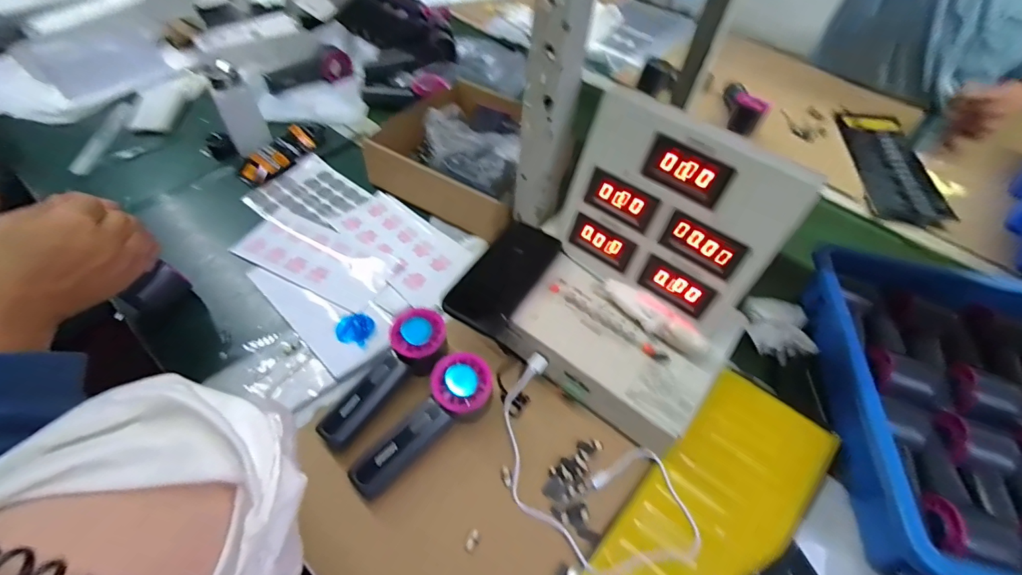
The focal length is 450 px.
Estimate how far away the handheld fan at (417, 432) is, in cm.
42.3
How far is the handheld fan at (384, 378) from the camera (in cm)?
45.3
